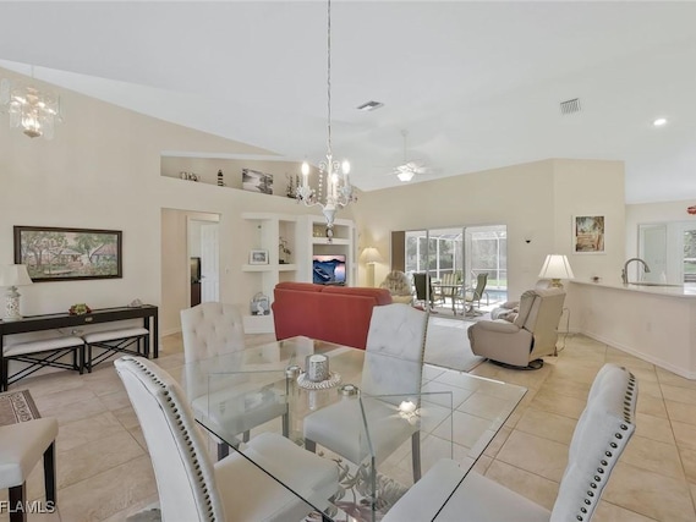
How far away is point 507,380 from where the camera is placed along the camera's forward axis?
11.1ft

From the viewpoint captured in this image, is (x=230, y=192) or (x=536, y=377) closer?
(x=536, y=377)

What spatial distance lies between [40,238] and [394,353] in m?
4.32

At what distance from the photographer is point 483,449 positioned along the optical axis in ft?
4.47

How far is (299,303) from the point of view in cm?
455

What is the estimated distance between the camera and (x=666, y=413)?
263cm

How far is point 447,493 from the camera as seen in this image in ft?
3.81

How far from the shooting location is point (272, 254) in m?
6.15

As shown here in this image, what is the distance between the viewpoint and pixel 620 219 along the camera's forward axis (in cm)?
532

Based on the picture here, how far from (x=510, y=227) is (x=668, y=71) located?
314 cm

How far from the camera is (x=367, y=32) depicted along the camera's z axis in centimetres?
262

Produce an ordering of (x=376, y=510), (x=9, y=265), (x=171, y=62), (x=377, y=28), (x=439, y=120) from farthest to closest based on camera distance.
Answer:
(x=439, y=120) → (x=9, y=265) → (x=171, y=62) → (x=377, y=28) → (x=376, y=510)

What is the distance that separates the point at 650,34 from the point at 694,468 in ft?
11.0

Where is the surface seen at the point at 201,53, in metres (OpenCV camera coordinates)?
(-1.27, -1.82, 2.89)

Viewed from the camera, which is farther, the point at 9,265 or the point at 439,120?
the point at 439,120

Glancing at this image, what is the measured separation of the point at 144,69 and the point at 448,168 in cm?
509

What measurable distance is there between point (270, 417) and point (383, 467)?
72 cm

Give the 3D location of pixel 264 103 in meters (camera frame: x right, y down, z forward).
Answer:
(-0.95, -1.83, 3.81)

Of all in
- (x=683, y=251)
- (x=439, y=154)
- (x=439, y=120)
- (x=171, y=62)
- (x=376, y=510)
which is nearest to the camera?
(x=376, y=510)

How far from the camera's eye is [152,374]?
100 cm

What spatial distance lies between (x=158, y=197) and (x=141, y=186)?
0.82 ft

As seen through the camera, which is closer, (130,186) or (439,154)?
(130,186)

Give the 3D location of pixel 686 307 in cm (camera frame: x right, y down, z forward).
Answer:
(373, 51, 339)
